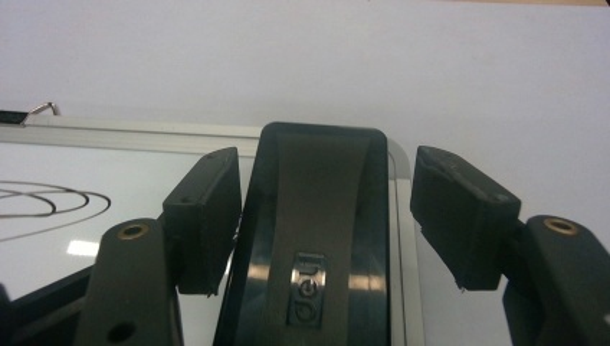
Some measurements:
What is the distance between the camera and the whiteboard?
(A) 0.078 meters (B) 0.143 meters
(B)
